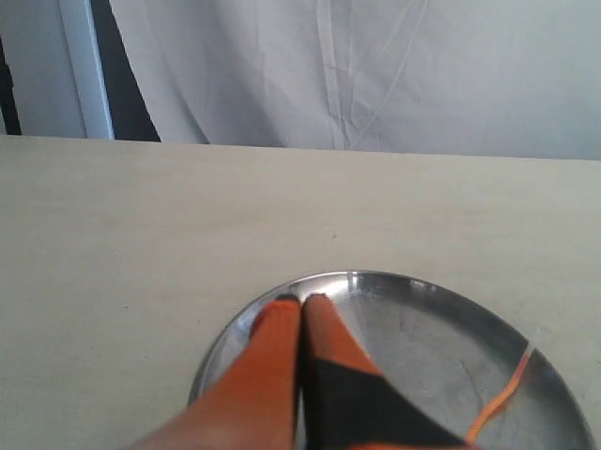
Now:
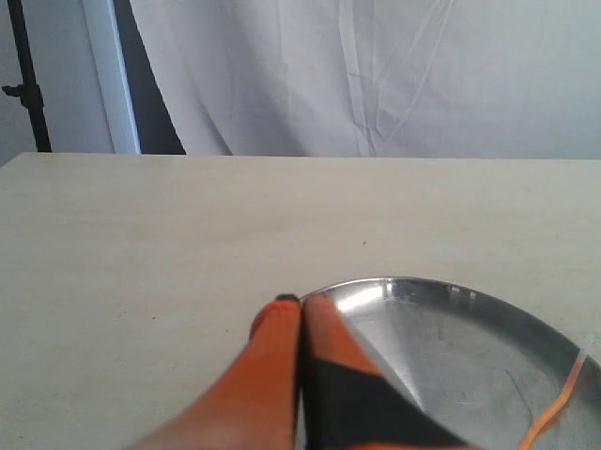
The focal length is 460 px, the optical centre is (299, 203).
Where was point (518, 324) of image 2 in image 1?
[474, 318]
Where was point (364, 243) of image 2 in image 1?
[334, 236]
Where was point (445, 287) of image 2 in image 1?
[408, 281]
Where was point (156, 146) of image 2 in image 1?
[130, 130]
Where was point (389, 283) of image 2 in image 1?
[354, 276]
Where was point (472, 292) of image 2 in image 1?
[433, 286]
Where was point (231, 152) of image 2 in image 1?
[207, 139]
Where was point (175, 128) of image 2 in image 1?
[149, 114]
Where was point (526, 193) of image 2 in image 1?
[490, 190]
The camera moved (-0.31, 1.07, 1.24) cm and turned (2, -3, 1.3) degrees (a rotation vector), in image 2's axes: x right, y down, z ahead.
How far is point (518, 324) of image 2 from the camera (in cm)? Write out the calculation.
Same point in image 1: (474, 318)
Lens distortion: small
Without the rotation = (474, 318) rotated by (-2, 3, -1.3) degrees = (507, 334)
Shift in x = 507 - 518 = -11 px
Pixels from centre = 507 - 299 = 208 px
Depth = (focal length * move right - pixels from centre * move ahead) / shift = (460 * (-0.31) - 208 * 1.24) / (-11) = (-142.6 - 257.92) / (-11) = -400.52 / (-11) = 36.4 cm
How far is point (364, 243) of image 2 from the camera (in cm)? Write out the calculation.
Same point in image 1: (334, 236)
Lens distortion: small
Without the rotation = (334, 236) rotated by (-2, 3, -1.3) degrees = (359, 251)
Shift in y = 251 - 243 = 8 px, too small to triangulate
Depth by eye ≈ 49.9 cm
